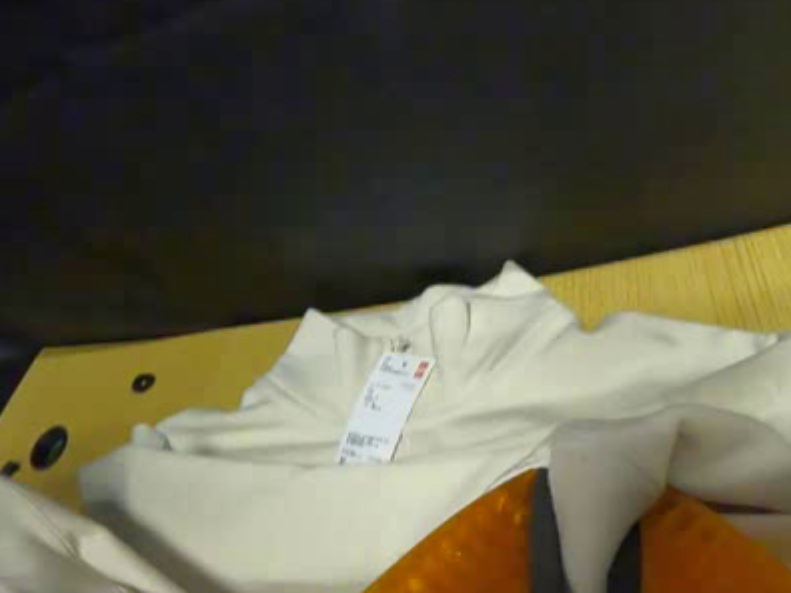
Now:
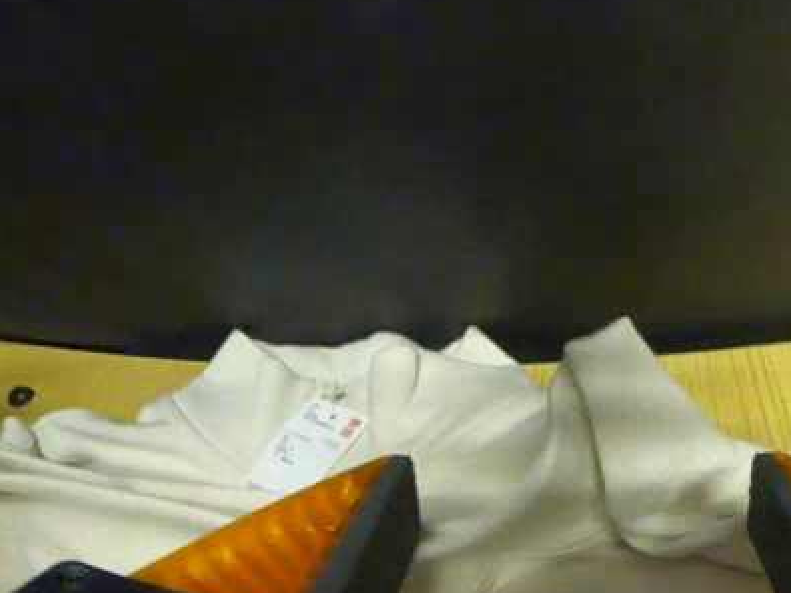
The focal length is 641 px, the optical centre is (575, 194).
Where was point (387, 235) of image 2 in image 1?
[433, 201]
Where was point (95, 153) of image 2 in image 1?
[192, 180]
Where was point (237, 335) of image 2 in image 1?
[311, 313]
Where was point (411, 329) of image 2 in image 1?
[458, 272]
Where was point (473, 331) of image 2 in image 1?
[509, 265]
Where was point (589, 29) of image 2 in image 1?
[548, 37]
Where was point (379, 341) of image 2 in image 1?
[432, 295]
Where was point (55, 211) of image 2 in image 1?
[157, 231]
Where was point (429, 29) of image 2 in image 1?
[436, 55]
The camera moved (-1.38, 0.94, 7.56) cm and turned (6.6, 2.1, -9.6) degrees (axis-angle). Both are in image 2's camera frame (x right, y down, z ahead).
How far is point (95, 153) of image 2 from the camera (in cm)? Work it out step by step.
In image 1: (192, 180)
Lens distortion: too large to triangulate
Estimated depth ≈ 19.7 cm
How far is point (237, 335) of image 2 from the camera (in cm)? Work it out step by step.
In image 1: (311, 313)
Lens distortion: too large to triangulate
Estimated depth ≈ 30.4 cm
